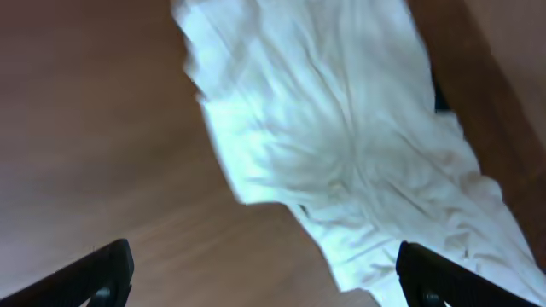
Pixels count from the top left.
[request] The wrinkled white T-shirt located at (341, 145) — depth? (in millimeters)
[reply] About 221 mm.
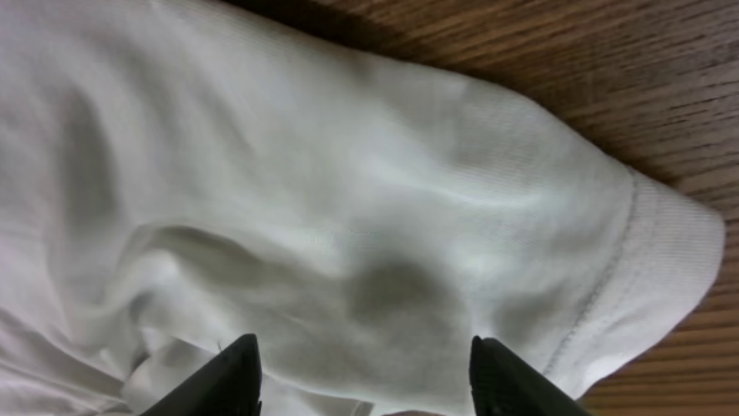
[request] Point (54, 141) — depth? (in millimeters)
[reply] About 105 mm.
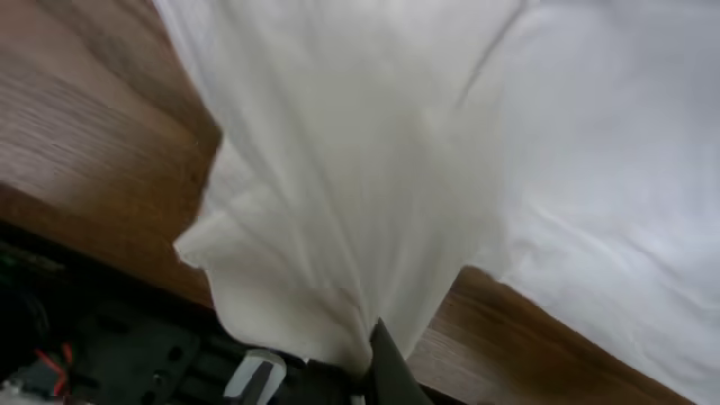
[request] The cloth located at (339, 191) — depth? (in millimeters)
[reply] About 209 mm.
